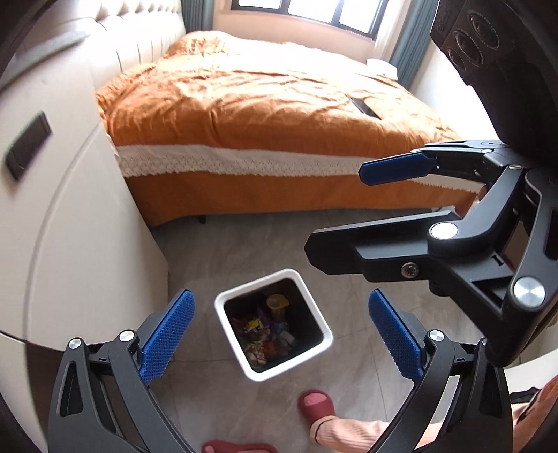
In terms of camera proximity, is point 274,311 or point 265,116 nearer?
point 265,116

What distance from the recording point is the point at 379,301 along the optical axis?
0.095m

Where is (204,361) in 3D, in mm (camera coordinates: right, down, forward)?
(-248, 426, 584)

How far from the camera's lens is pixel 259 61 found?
0.796 metres

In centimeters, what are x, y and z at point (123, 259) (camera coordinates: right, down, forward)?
(-29.7, 5.1, 32.8)

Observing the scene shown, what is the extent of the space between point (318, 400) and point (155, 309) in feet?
1.852

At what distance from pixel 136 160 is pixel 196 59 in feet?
2.407

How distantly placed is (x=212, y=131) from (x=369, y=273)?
1.714ft

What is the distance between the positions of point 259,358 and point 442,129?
1395mm

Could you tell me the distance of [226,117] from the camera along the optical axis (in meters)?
0.470

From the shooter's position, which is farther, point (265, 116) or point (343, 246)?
point (265, 116)

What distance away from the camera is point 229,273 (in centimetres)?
77.5

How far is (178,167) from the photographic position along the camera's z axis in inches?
20.06

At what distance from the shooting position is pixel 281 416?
519mm

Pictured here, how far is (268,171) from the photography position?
1.983ft

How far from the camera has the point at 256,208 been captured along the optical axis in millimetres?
750

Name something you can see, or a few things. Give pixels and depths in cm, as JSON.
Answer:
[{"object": "white square wrapper-filled trash bin", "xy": [326, 340], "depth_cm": 42.1}]

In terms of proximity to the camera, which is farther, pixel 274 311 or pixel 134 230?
pixel 274 311
